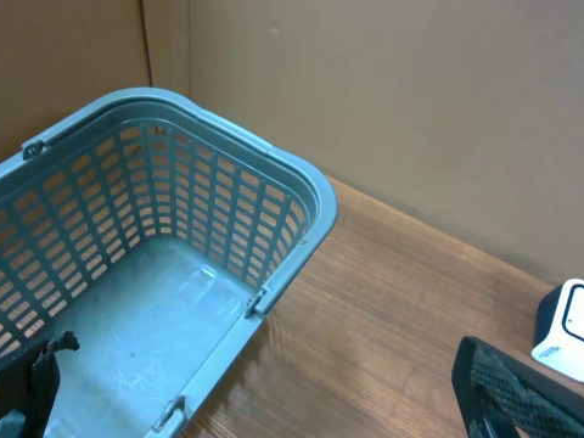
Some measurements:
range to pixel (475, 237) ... 77.7cm
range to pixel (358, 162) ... 79.6cm
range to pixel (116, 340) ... 51.7cm
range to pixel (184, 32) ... 76.6cm
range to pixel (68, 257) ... 49.9cm
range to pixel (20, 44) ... 49.6cm
